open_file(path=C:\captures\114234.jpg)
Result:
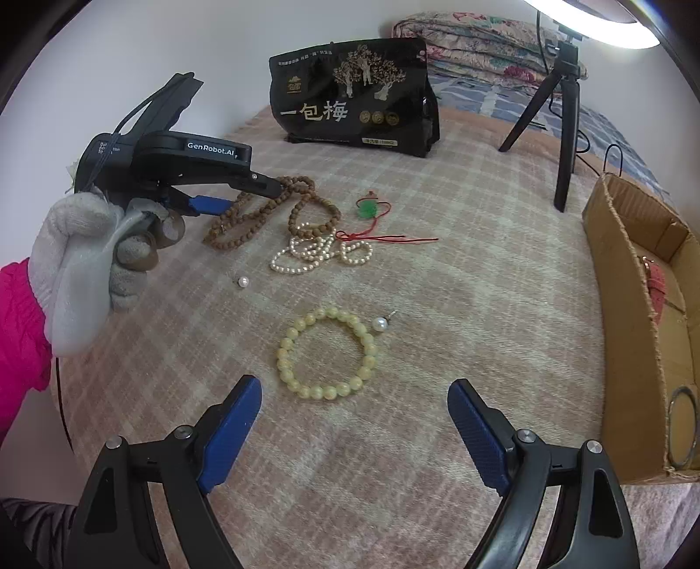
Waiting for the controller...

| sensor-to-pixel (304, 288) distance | 19.1 centimetres. |
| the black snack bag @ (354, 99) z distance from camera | 26.3 centimetres. |
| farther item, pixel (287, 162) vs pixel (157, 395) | Pixel (287, 162). |
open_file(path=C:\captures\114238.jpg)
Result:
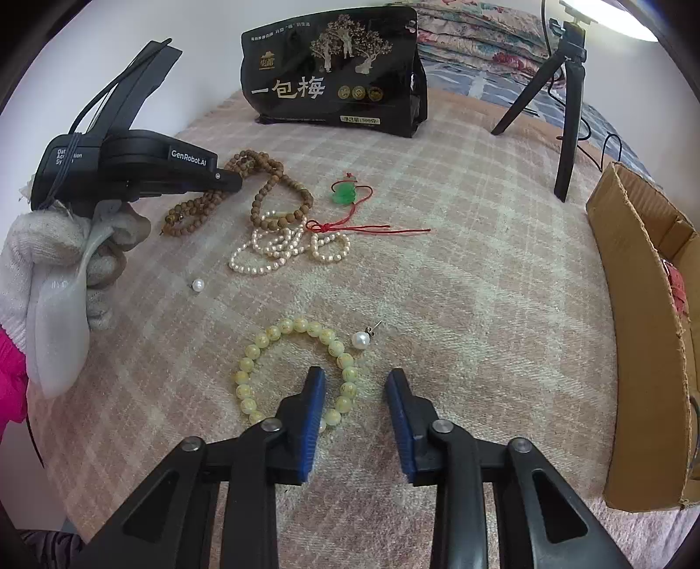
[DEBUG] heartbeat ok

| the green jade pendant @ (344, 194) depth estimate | 18.8 centimetres. |
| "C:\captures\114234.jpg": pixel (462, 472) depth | 11.1 centimetres. |
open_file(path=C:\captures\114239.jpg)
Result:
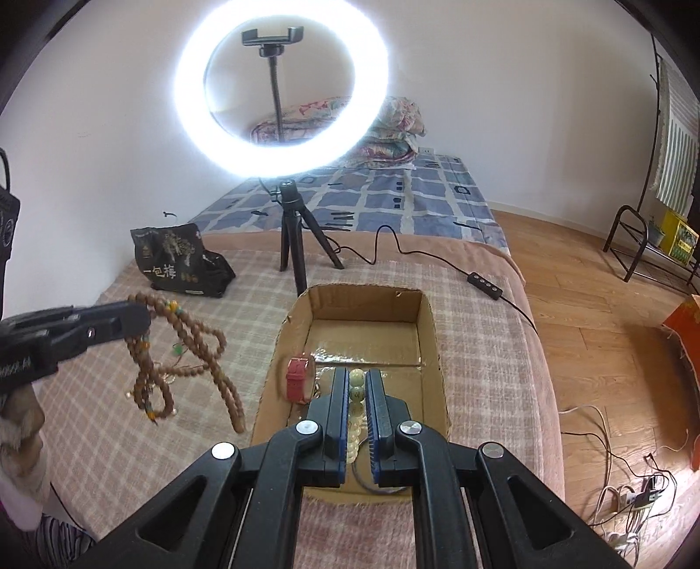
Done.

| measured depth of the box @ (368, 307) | 37.9 centimetres. |
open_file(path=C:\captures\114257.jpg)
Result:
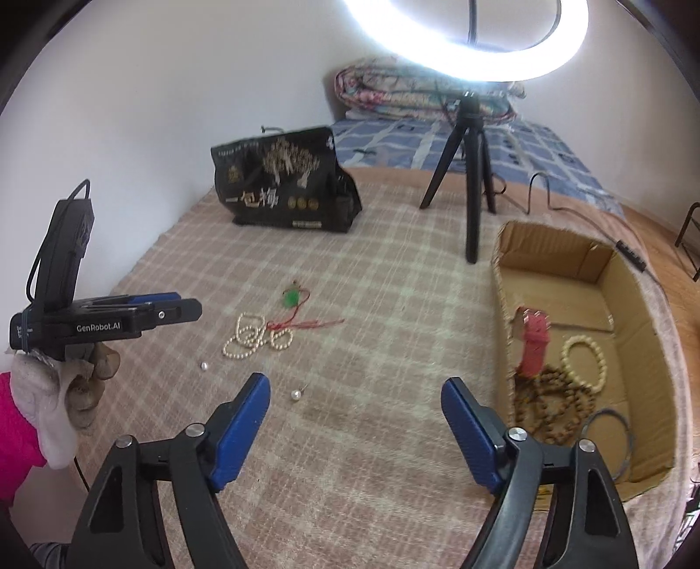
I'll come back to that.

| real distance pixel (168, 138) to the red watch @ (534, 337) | 70.9 centimetres. |
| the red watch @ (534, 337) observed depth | 15.8 centimetres. |
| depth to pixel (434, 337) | 23.8 centimetres. |
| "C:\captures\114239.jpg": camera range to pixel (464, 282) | 45.6 centimetres. |
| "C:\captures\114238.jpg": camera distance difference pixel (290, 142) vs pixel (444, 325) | 11.6 centimetres. |
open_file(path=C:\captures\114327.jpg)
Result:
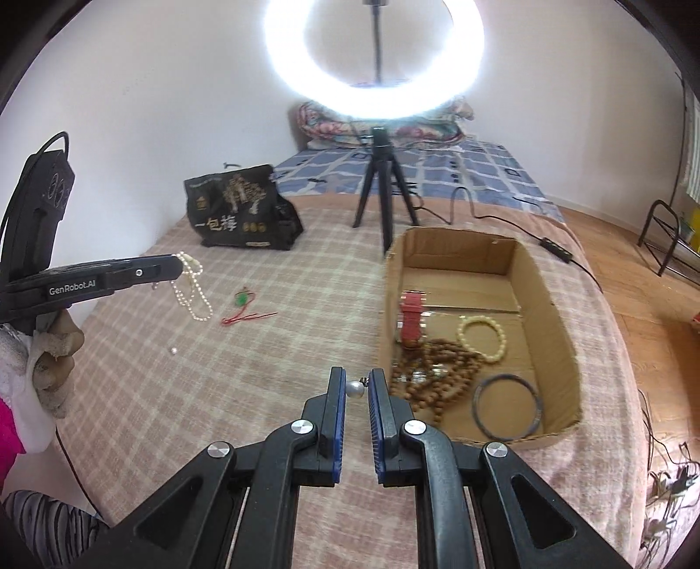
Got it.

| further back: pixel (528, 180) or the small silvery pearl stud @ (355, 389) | Pixel (528, 180). |
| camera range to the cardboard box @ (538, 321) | 24.2 centimetres. |
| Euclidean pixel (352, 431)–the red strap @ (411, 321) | 11.2 centimetres. |
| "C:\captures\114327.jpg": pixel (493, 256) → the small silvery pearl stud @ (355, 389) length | 30.2 centimetres. |
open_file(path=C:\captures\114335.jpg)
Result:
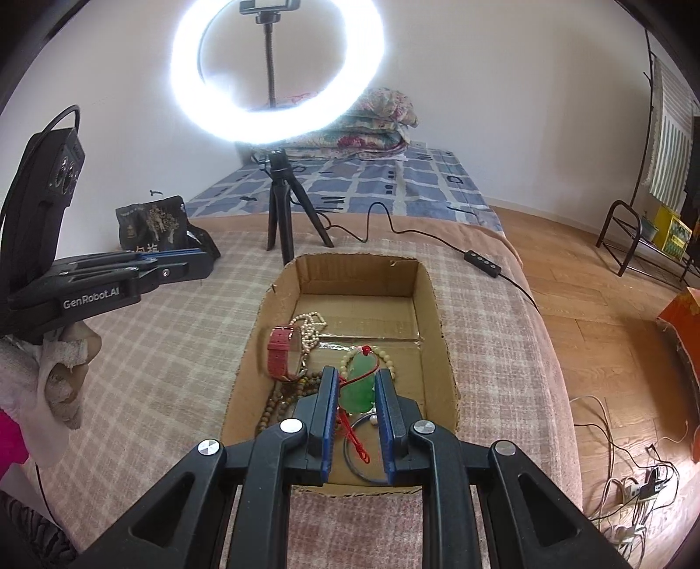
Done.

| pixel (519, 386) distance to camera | 25.2 centimetres. |
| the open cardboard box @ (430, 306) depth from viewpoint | 27.9 centimetres. |
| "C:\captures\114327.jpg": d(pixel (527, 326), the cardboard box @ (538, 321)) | 2.3 centimetres. |
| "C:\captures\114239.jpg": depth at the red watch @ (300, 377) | 27.0 centimetres. |
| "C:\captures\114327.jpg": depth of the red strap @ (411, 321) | 23.9 centimetres. |
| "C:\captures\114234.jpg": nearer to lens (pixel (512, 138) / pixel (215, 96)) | Pixel (512, 138). |
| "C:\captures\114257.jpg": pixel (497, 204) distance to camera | 37.4 centimetres. |
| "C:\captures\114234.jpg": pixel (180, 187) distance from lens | 33.8 centimetres. |
